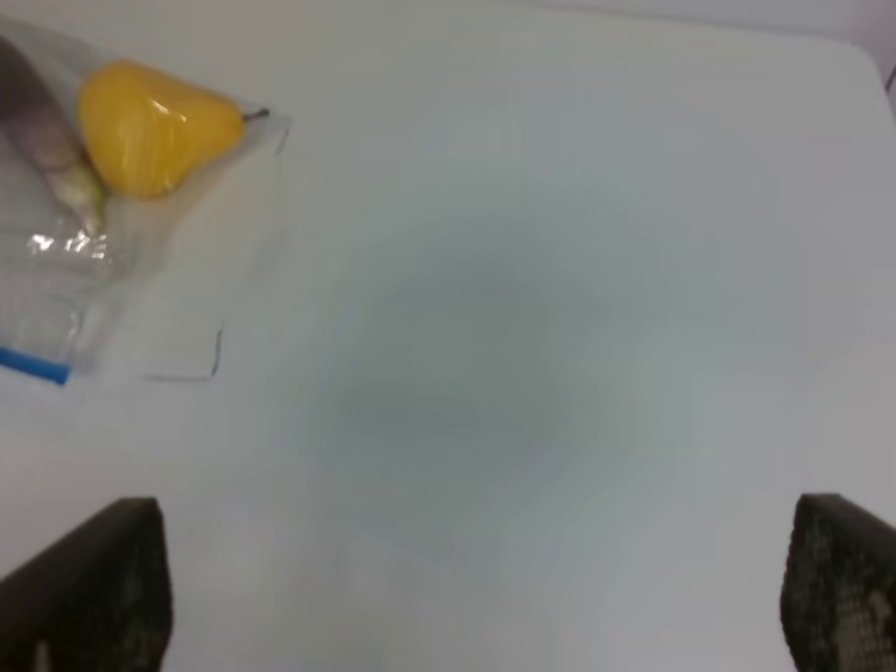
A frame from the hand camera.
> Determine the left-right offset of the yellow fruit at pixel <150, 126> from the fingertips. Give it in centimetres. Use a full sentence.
Centering the tool tip on the yellow fruit at pixel <150, 126> calls for a sideways translation of 15.9 cm to the left.
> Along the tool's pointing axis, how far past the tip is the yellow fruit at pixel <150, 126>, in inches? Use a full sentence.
Moving straight along its axis, the tool tip reaches the level of the yellow fruit at pixel <150, 126> after 15.6 in.
